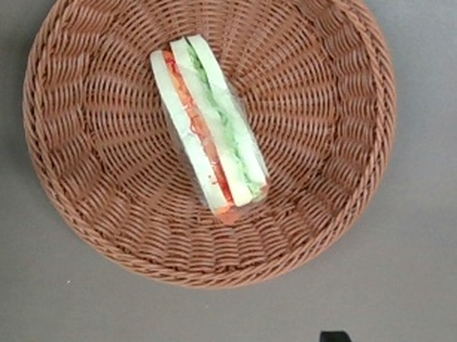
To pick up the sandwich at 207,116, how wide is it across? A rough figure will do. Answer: 53 mm.
